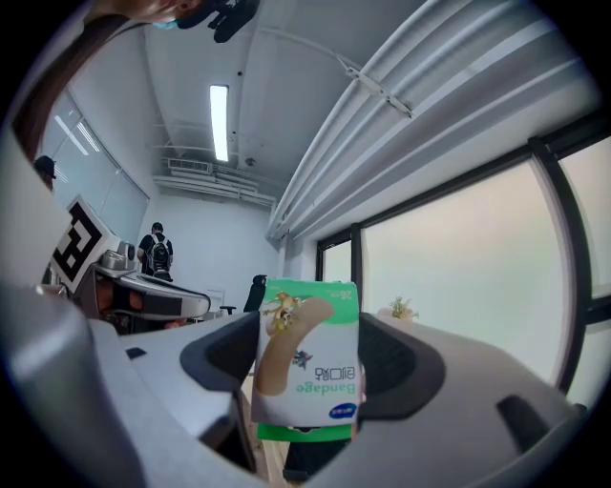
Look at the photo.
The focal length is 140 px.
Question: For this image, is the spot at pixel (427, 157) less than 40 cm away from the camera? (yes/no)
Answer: no

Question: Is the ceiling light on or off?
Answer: The ceiling light is on.

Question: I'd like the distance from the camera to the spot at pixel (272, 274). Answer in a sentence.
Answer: The camera's distance to the spot at pixel (272, 274) comes out to 309 cm.

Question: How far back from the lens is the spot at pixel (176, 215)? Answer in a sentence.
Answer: The camera's distance to the spot at pixel (176, 215) comes out to 244 cm.

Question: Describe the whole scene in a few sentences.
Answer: A gripper with dark pads holds a green and white box of bandages in front of a fisheye camera. Behind it is a white room with a lit ceiling light, pale pipes along the ceiling and large frosted windows with dark frames on the right. On the left, a person in dark clothes with a backpack stands near a black and white square marker.

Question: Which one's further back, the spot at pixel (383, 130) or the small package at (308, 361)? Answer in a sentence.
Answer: Comparing the small package at (308, 361) and the spot at pixel (383, 130), the more distant object is the spot at pixel (383, 130).

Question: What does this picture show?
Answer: It shows a gripper holding up a small bandage box in a white room with large windows.

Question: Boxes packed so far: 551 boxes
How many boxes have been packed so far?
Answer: So far, 551 boxes have been packed.

